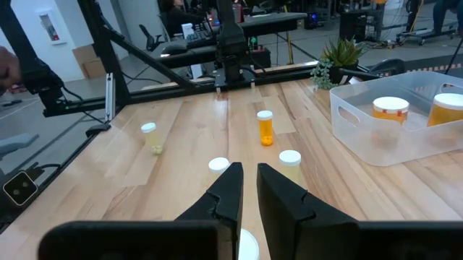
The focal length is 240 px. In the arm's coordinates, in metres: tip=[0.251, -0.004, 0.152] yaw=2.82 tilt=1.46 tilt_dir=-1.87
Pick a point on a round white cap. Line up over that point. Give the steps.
Round white cap: at (290, 155)
Spot straight below the gripper: below the image
Error right in the image ≈ 0.047 m
Error up in the image ≈ 0.158 m
Image right, in the arm's axes = (cos(yaw), sin(yaw)) = (cos(2.82), sin(2.82)) = (-0.949, 0.316)
Image up, in the arm's axes = (-sin(yaw), cos(yaw)) = (-0.316, -0.949)
Move = error right * image right + error up * image up = 0.047 * (-0.949, 0.316) + 0.158 * (-0.316, -0.949) = (-0.095, -0.135) m
New position = tip + move = (0.251, -0.004) + (-0.095, -0.135) = (0.156, -0.139) m
Length of the move = sqrt((-0.095)^2 + (-0.135)^2) = 0.165 m
Lined up before the move (within 0.02 m)? 0.165 >= 0.02, so no
